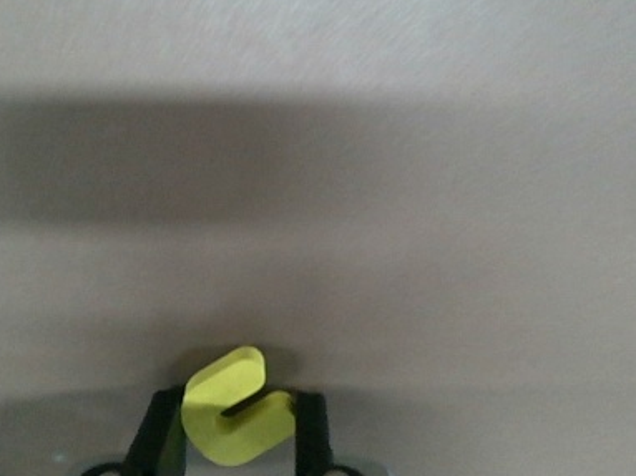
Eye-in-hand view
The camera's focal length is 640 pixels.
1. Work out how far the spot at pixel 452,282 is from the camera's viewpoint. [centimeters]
Somewhere near 16.1 cm.
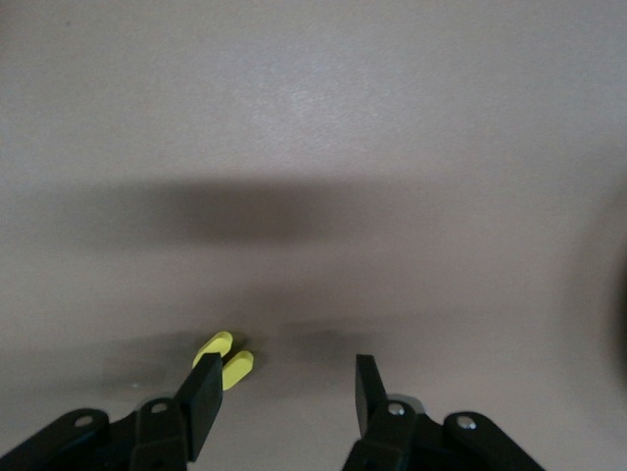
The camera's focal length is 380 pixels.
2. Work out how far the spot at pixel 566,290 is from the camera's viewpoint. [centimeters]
Somewhere near 19.4 cm.
